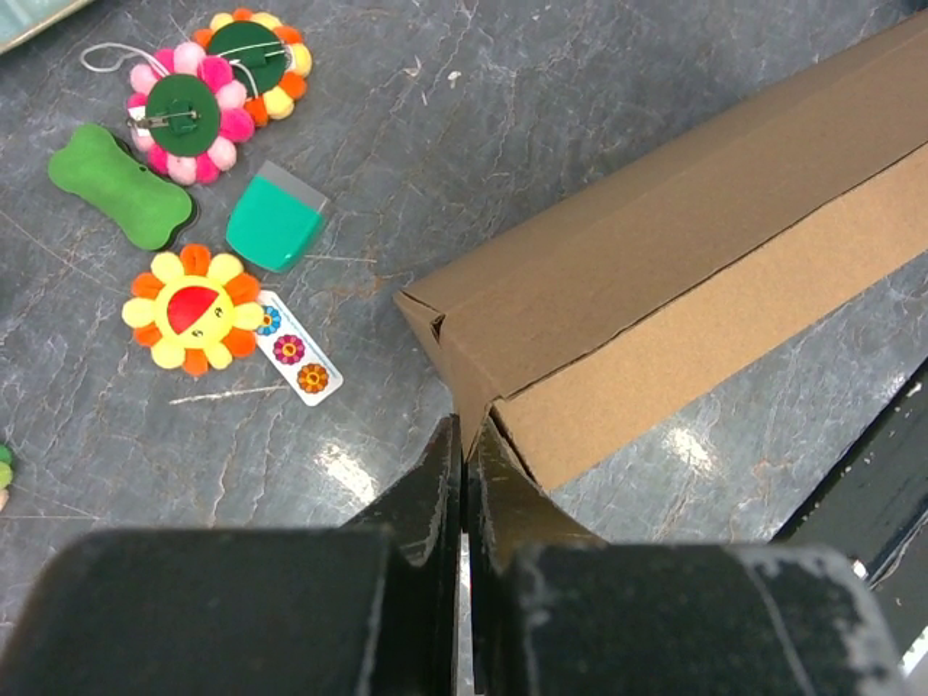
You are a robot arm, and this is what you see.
Query: If the picture stays fixed, which way must the frame move to put the flower toy at 195,312 in the centre, left or right?
Result: Left
Query: If this picture were rotated 90 degrees clockwise, which of the flower sticker strip at 284,341 or the green highlighter at 279,216 would be further left?
Result: The flower sticker strip
